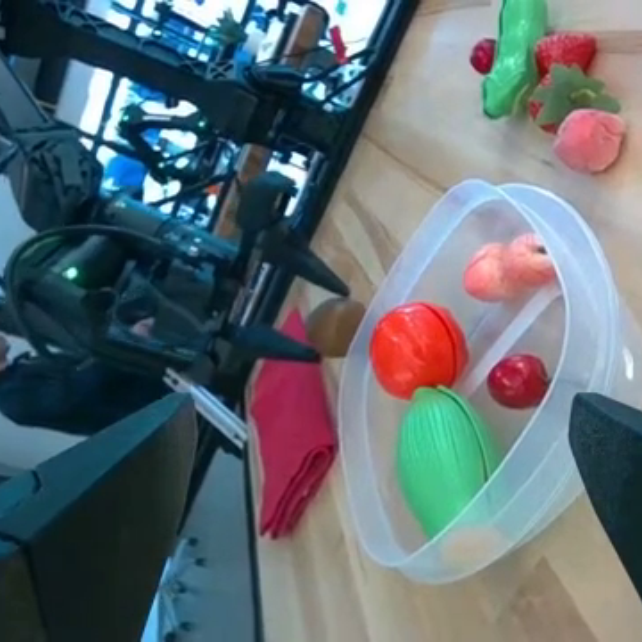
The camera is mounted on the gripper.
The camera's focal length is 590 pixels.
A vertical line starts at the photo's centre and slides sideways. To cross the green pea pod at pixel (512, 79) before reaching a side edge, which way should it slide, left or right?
Right

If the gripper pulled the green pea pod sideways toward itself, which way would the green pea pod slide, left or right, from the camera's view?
Left

